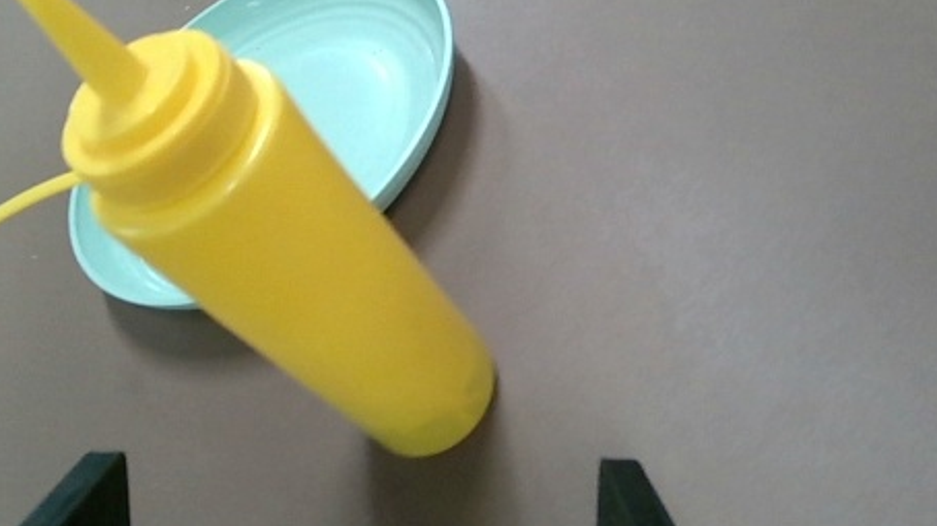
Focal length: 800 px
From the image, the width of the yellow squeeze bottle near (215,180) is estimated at 43mm.
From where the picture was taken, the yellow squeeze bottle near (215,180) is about 150mm away.
